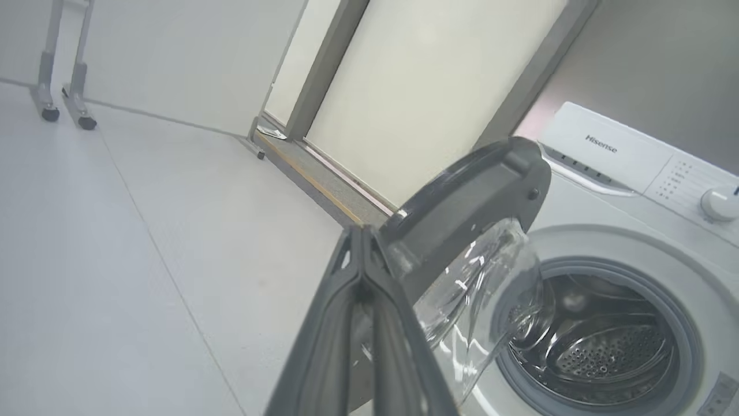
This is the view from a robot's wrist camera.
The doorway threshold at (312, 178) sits 1.828 meters from the camera.
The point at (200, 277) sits 0.881 meters from the camera.
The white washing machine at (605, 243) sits 0.505 meters from the camera.
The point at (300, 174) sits 1.877 meters from the camera.
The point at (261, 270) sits 1.049 meters from the camera.
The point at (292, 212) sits 1.560 meters from the camera.
